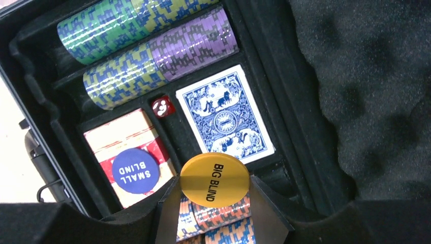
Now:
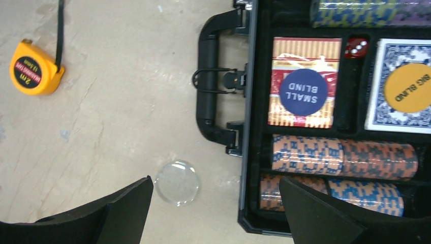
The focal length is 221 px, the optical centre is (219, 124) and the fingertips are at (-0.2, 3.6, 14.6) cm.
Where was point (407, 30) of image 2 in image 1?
[193, 74]
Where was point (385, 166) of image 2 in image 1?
[236, 211]
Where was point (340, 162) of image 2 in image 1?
[194, 224]
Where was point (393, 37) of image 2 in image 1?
[185, 85]
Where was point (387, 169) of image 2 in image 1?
[239, 212]
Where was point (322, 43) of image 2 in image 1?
[127, 120]
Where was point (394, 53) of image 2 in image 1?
[194, 99]
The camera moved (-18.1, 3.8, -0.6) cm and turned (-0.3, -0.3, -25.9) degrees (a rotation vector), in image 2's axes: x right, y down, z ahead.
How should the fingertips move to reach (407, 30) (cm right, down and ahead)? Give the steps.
In image 1: (193, 74)
Lens distortion: small
Without the rotation = (193, 74) rotated by (0.3, 0.3, 25.9) degrees = (219, 67)
Disparity in x = 219 - 407 = -188 px
Pixels from centre = 219 - 219 = 0 px
Depth = (focal length · move right - pixels from centre · move ahead) / disparity = (221 · (-18.1) - 0 · (-0.6)) / (-188) = (-4000.1 - 0) / (-188) = -4000.1 / (-188) = 21.3 cm
Right of the camera ≈ 18.4 cm
Down from the camera ≈ -9.2 cm
From the fingertips = (right, down, depth) - fingertips = (18.4, -9.2, 21.3) - (-0.2, 3.6, 14.6) = (18.6, -12.8, 6.7) cm
Between the fingers? no
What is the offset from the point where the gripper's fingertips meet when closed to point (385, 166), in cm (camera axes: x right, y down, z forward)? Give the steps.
In image 1: (236, 211)
Lens distortion: small
Without the rotation = (236, 211) rotated by (0.3, 0.3, 25.9) degrees = (198, 209)
Disparity in x = 198 - 385 = -187 px
Pixels from centre = 198 - 219 = -21 px
Depth = (focal length · move right - pixels from centre · move ahead) / disparity = (221 · (-18.1) - (-21) · (-0.6)) / (-187) = (-4000.1 - 12.6) / (-187) = -4012.7 / (-187) = 21.5 cm
Right of the camera ≈ 16.4 cm
Down from the camera ≈ 4.1 cm
From the fingertips = (right, down, depth) - fingertips = (16.4, 4.1, 21.5) - (-0.2, 3.6, 14.6) = (16.6, 0.5, 6.9) cm
Between the fingers? no
